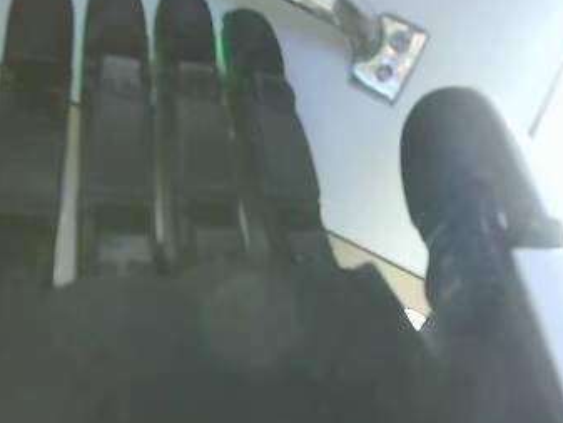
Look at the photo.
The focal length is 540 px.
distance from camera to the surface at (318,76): 20.3 cm.
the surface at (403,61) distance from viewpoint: 20.2 cm.
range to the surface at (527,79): 20.3 cm.
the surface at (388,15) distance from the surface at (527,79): 6.1 cm.
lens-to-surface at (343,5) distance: 19.6 cm.
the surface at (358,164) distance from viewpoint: 20.5 cm.
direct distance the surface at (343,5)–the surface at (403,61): 3.1 cm.
